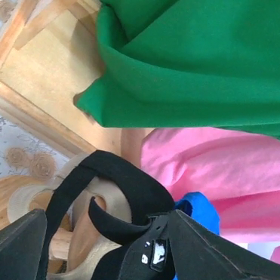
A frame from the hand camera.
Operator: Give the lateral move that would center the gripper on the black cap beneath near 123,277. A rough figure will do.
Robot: 1 centimeter to the right
